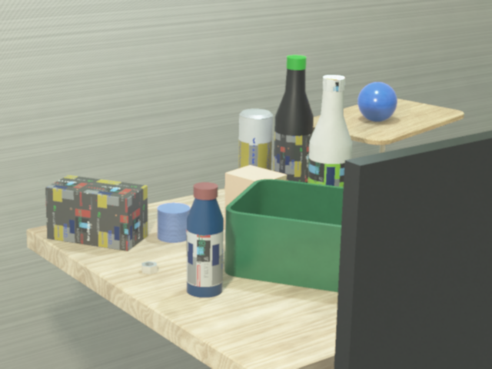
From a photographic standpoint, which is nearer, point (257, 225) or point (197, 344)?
point (197, 344)

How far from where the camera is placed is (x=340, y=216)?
148.4cm

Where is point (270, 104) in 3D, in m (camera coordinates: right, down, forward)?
(0.050, -0.165, 2.222)

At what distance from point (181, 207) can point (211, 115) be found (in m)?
0.647

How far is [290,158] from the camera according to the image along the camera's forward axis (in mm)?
1639

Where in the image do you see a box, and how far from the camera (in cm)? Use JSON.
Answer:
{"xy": [97, 212], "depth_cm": 146.5}

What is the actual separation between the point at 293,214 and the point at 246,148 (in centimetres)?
21.3

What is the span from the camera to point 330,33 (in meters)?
2.274

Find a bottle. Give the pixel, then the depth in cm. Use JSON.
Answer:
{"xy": [294, 124], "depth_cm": 162.2}

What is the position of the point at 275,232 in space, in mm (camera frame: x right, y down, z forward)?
(37, 61, 1351)

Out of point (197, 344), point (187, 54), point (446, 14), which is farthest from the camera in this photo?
point (446, 14)

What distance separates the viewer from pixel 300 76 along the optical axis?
1.617m

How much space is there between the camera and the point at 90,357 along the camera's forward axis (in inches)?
82.87

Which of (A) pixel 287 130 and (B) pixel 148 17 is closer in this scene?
(A) pixel 287 130

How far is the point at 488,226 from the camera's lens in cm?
106.8

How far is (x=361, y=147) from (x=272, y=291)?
1.120 metres

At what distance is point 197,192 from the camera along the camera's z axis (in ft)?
4.239

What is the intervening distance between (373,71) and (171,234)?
1.017 metres

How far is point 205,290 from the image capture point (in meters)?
1.318
